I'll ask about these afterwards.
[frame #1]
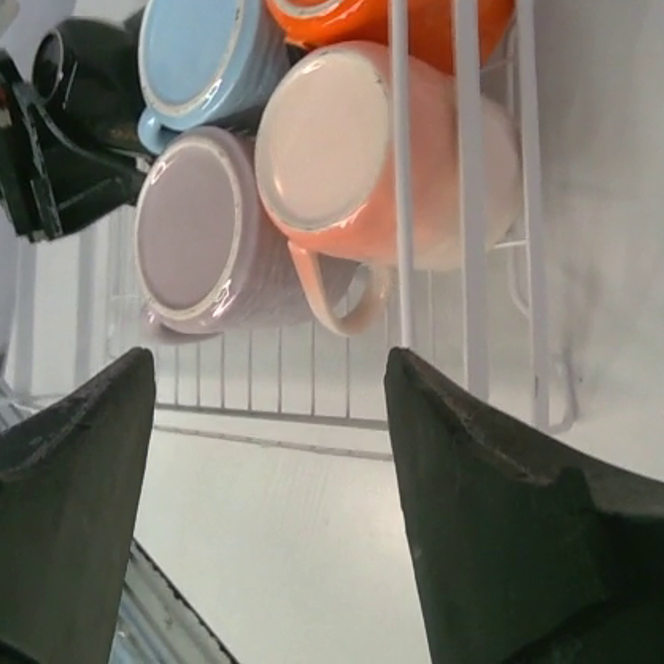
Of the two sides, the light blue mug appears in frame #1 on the left.
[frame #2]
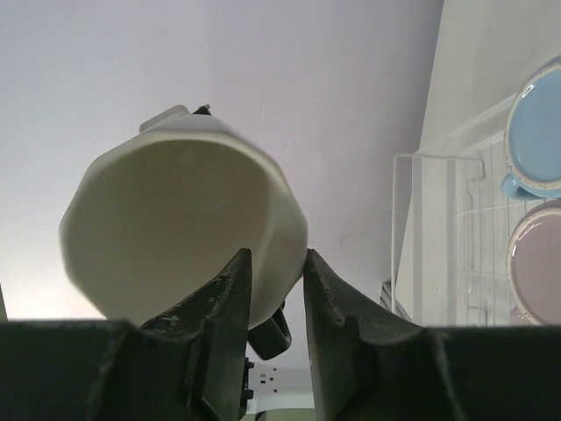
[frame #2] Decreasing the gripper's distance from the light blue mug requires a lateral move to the right.
